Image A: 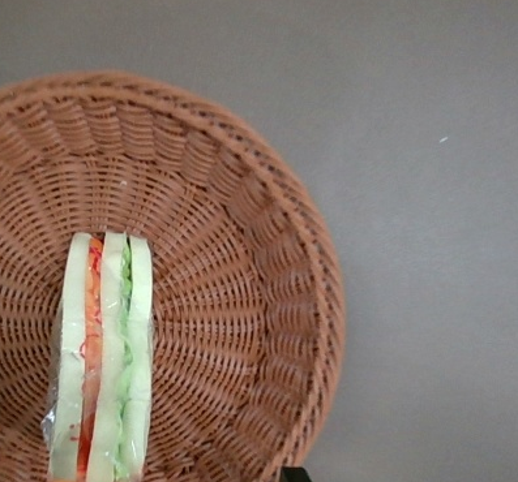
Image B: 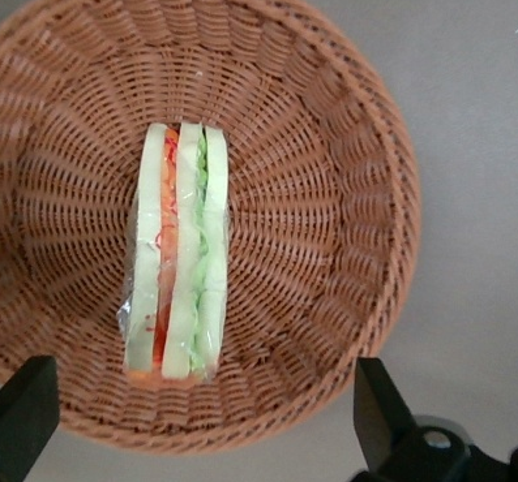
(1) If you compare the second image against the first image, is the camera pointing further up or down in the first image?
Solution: up
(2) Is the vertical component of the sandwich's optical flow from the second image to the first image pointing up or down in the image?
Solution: down
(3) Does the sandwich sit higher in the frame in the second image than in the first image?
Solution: yes
